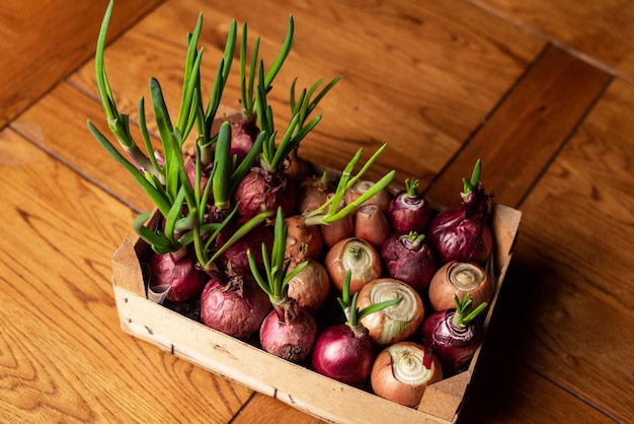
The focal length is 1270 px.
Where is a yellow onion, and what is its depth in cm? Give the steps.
Location: (404, 372)
Endpoints: (371, 383), (438, 361)
Span in the image = √((438 - 371)² + (383 - 361)²) = 71 px
True span ≈ 6.3 cm
Depth = focal length · true span / span in the image = 1270 · 6.3 / 71 = 112.7 cm
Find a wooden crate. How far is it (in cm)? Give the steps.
Location: (280, 369)
Endpoints: (122, 327), (474, 363)
Span in the image = √((474 - 122)² + (363 - 327)²) = 354 px
True span ≈ 32.9 cm
Depth = focal length · true span / span in the image = 1270 · 32.9 / 354 = 118.0 cm
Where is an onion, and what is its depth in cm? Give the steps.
Location: (347, 342)
Endpoints: (336, 379), (350, 273)
Span in the image = √((350 - 336)² + (379 - 273)²) = 107 px
True span ≈ 9.7 cm
Depth = focal length · true span / span in the image = 1270 · 9.7 / 107 = 115.1 cm
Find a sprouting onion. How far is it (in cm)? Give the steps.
Location: (286, 311)
Endpoints: (278, 208), (294, 360)
Span in the image = √((294 - 278)² + (360 - 208)²) = 153 px
True span ≈ 13.8 cm
Depth = focal length · true span / span in the image = 1270 · 13.8 / 153 = 114.5 cm
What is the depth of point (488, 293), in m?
1.176
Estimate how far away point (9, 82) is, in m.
1.452
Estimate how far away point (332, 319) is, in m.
1.213
